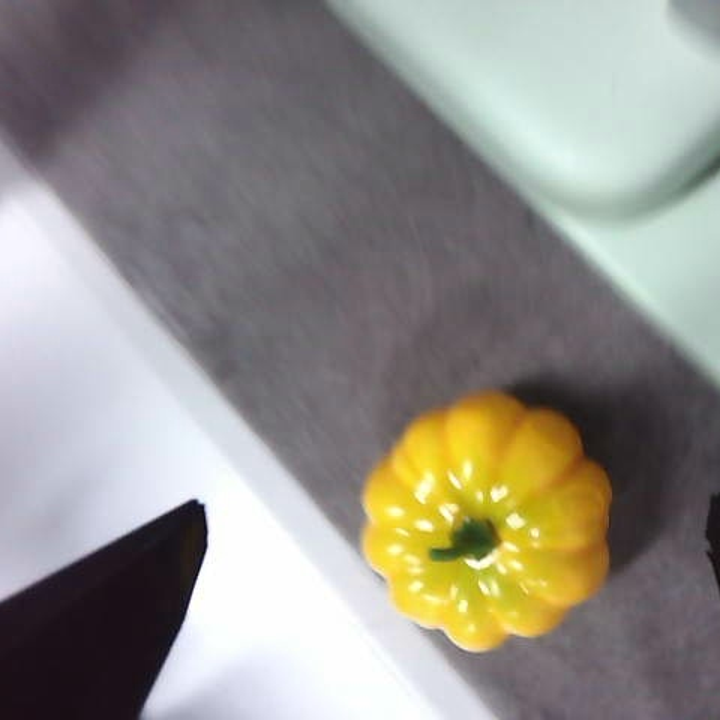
Q1. pumpkin visible?
A1. Yes

